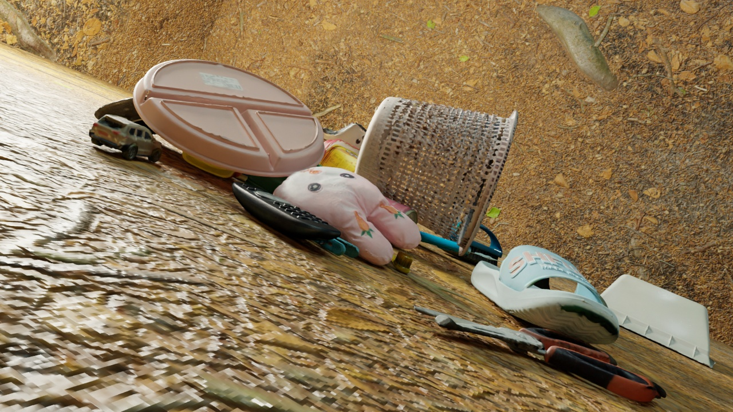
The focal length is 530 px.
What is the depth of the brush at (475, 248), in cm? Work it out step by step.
Opposite edges: (454, 256), (489, 229)
Real size across the view ≈ 8.2 cm
Size in the image = √((489 - 454)² + (256 - 229)²) = 44 px
Depth = focal length · real size / size in the image = 530 · 8.2 / 44 = 98.8 cm
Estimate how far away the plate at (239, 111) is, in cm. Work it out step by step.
Opposite edges: (135, 85), (321, 158)
Real size across the view ≈ 23.9 cm
Size in the image = √((321 - 135)² + (158 - 85)²) = 200 px
Depth = focal length · real size / size in the image = 530 · 23.9 / 200 = 63.3 cm
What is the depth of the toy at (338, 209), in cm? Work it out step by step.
Opposite edges: (299, 171), (409, 249)
Real size across the view ≈ 14.1 cm
Size in the image = √((409 - 299)² + (249 - 171)²) = 135 px
Depth = focal length · real size / size in the image = 530 · 14.1 / 135 = 55.4 cm
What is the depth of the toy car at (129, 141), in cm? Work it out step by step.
Opposite edges: (93, 123), (161, 155)
Real size across the view ≈ 7.5 cm
Size in the image = √((161 - 93)² + (155 - 123)²) = 75 px
Depth = focal length · real size / size in the image = 530 · 7.5 / 75 = 53.0 cm
